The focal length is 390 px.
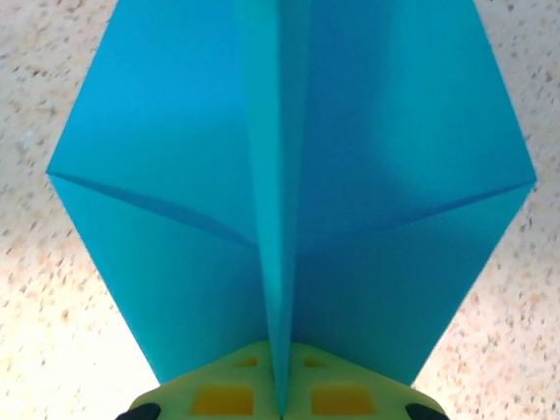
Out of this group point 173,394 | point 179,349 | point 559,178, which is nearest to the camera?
point 173,394

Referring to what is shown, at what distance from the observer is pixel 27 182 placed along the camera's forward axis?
0.562 feet

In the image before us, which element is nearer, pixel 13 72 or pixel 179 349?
pixel 179 349

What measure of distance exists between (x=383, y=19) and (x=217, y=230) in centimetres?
5.3

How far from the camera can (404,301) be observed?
0.264ft

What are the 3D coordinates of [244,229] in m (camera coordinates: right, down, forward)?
(-0.007, 0.004, 0.081)

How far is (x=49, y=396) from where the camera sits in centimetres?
17.1

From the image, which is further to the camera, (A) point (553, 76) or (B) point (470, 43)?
(A) point (553, 76)

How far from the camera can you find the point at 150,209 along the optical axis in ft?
0.262

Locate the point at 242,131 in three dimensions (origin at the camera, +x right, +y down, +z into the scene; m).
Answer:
(-0.008, -0.016, 0.078)

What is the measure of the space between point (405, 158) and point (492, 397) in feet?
0.448

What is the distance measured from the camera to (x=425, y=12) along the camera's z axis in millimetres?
74

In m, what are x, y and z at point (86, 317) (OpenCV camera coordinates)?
(-0.087, 0.048, 0.170)

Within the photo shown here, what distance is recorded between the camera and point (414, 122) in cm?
7.6

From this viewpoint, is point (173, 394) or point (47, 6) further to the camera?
point (47, 6)

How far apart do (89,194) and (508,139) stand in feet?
0.273

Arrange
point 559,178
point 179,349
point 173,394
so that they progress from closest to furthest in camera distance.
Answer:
1. point 173,394
2. point 179,349
3. point 559,178

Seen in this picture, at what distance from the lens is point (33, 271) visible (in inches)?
6.74

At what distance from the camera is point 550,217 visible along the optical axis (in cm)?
15.7

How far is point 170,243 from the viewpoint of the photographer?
82 mm

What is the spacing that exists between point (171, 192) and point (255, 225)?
1.9 cm

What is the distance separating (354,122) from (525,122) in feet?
0.386

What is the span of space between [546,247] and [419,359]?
0.108 meters
